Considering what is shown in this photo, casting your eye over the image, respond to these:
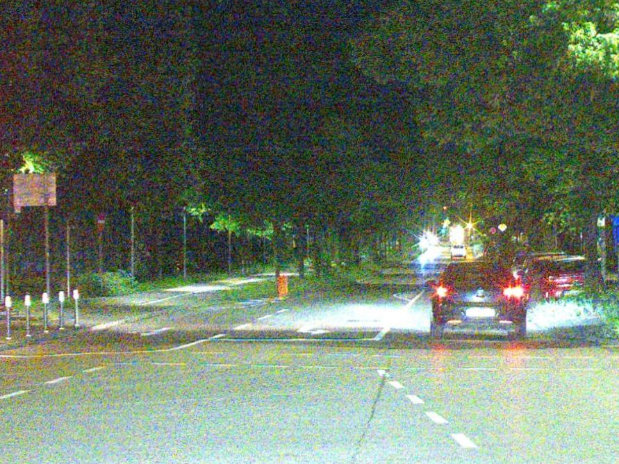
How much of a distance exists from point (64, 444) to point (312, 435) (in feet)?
7.66

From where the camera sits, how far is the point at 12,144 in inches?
2344

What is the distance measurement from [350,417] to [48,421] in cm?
304

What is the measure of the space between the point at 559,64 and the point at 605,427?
71.1ft

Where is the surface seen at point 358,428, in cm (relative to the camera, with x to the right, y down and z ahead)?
(44, 172, 2097)

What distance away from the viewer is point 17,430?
20.4 m

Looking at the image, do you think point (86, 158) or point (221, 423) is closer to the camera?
point (221, 423)

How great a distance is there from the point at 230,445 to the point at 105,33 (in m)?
43.4

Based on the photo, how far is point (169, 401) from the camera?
80.4ft

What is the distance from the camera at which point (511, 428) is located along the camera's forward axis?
69.6 ft

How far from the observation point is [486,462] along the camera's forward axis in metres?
17.5

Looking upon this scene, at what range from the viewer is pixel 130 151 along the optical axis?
67299 millimetres

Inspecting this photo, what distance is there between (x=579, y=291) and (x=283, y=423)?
4092cm

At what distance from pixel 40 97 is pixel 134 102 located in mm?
8145

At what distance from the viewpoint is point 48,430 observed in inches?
804

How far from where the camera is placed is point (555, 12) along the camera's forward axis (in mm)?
40805

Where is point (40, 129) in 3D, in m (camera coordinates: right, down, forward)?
(-6.71, -2.53, 59.72)

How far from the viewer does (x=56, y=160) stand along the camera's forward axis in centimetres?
6156

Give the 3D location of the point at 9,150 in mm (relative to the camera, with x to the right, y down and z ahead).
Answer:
(-7437, -2004, 59375)
